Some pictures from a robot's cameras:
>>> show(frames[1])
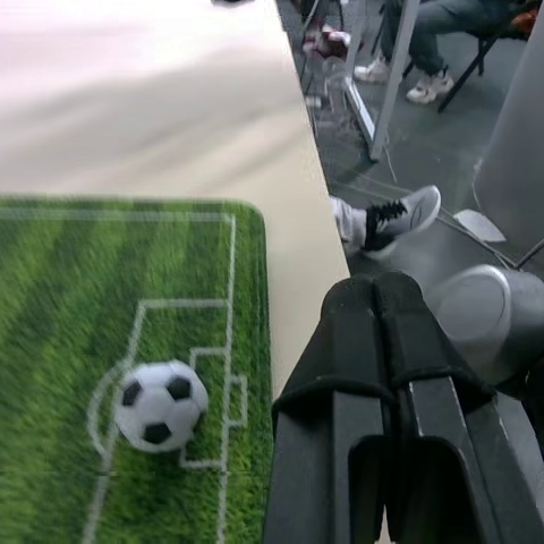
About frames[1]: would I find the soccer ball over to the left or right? left
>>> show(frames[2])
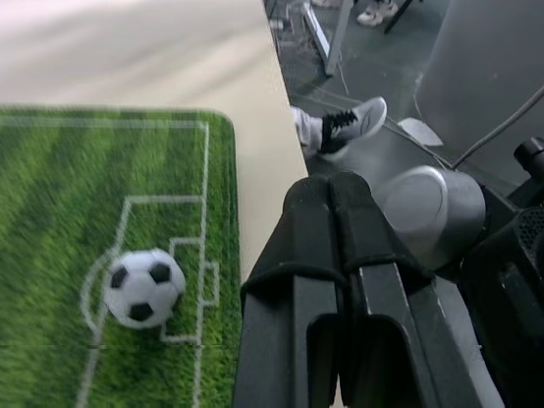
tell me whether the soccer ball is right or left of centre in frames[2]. left
